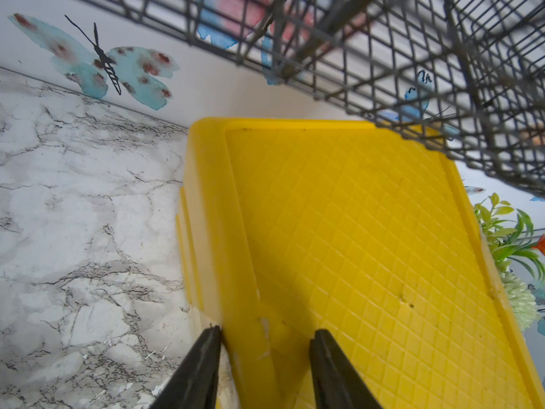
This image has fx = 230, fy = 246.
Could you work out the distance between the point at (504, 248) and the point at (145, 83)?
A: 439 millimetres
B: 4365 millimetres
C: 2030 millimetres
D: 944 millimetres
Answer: A
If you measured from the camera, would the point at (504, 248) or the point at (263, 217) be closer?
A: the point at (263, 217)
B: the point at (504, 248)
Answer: A
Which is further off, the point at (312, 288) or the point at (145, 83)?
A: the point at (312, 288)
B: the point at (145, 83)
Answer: B
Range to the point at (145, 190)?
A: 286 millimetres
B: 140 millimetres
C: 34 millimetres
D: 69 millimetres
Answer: A
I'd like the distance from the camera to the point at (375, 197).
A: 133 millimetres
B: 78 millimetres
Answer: A
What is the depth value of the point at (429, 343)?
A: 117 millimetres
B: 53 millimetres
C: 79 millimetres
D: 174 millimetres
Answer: A
